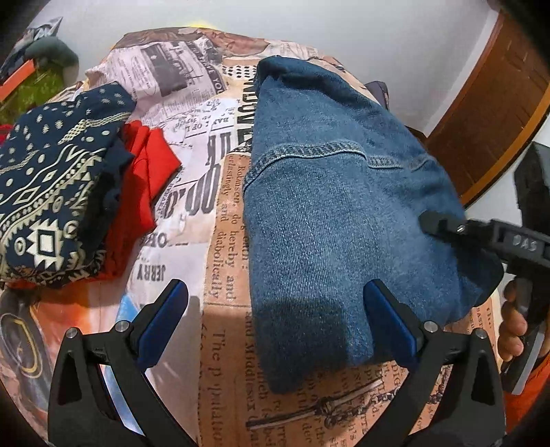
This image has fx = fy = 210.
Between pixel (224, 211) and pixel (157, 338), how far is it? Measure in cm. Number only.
13.4
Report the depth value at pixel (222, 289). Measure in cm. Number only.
14.7
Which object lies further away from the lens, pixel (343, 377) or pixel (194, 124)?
pixel (194, 124)
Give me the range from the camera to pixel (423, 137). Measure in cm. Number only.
164.1
